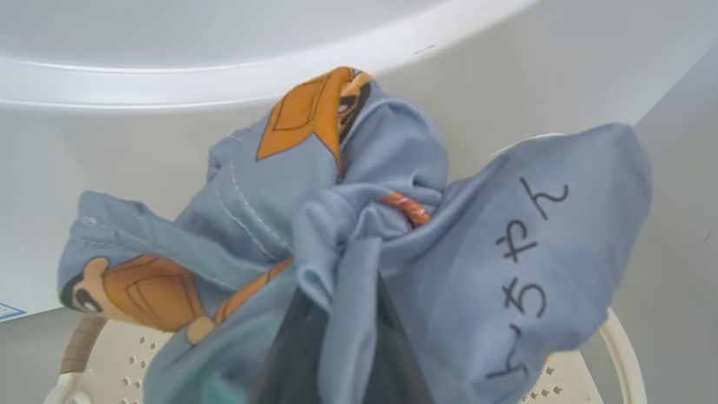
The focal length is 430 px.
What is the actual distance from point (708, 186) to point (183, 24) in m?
0.557

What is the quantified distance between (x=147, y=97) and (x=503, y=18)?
17.2cm

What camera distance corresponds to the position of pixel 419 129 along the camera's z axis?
111 mm

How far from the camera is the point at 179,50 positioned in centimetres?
18.1

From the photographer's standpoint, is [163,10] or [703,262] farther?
[703,262]

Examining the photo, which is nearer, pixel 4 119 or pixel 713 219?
pixel 4 119

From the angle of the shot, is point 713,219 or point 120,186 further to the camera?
point 713,219

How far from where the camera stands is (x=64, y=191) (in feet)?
0.696

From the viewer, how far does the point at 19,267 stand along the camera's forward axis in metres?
0.261

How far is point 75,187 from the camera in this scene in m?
0.211

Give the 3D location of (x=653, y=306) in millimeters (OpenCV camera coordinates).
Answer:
(280, 99, 411)

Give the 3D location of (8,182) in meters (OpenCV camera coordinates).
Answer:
(-0.162, -0.009, 0.192)

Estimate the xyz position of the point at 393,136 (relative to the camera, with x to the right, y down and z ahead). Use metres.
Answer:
(0.008, -0.016, 0.107)

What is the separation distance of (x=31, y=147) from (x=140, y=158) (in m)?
0.045

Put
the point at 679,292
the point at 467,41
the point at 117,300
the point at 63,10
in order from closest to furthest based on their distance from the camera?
the point at 117,300 → the point at 63,10 → the point at 467,41 → the point at 679,292

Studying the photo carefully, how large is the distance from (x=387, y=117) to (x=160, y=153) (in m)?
0.147

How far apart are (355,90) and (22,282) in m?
0.288

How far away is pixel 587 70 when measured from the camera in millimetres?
269

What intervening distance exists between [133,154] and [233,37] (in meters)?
0.076

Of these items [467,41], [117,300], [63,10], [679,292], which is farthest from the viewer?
[679,292]

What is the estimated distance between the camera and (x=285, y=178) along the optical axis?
10.1 cm

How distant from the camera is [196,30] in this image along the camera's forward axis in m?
0.177

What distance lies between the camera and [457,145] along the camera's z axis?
30.1 cm
